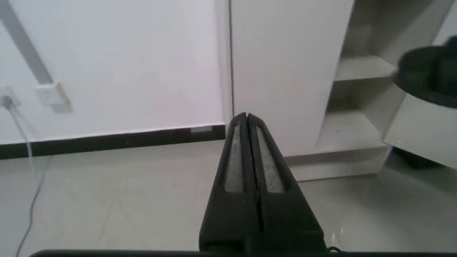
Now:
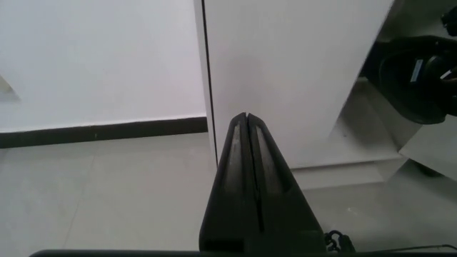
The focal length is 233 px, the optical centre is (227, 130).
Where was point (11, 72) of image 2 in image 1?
[73, 88]
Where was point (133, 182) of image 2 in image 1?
[162, 178]
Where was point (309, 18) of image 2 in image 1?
[300, 32]
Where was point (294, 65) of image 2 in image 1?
[292, 64]
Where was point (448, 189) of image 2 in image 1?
[431, 178]
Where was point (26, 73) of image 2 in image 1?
[83, 89]
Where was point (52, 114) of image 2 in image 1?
[96, 123]
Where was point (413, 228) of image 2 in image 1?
[404, 208]
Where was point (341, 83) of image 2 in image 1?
[326, 78]
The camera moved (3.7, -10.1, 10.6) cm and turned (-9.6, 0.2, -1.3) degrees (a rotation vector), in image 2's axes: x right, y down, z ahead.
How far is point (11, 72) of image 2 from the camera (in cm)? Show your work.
Match in image 1: (73, 88)
Lens distortion: small
With the camera's turn undone = (73, 88) rotated by (9.6, -0.2, 1.3) degrees = (66, 42)
Shift in x = 66 - 11 = 55 px
Pixels from centre = 66 - 227 = -161 px
Depth = (focal length * move right - pixels from centre * move ahead) / shift = (233 * 3.7 - (-161) * 10.6) / 55 = (862.1 - (-1706.6)) / 55 = 2568.7 / 55 = 46.7 cm
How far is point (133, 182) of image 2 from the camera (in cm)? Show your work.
Match in image 1: (162, 178)
Lens distortion: small
With the camera's turn undone = (162, 178) rotated by (9.6, -0.2, 1.3) degrees = (162, 137)
Shift in y = 137 - 182 = -45 px
Pixels from centre = 137 - 130 = 7 px
Depth = (focal length * move down - pixels from centre * move ahead) / shift = (233 * (-10.1) - 7 * 10.6) / (-45) = (-2353.3 - 74.2) / (-45) = -2427.5 / (-45) = 53.9 cm
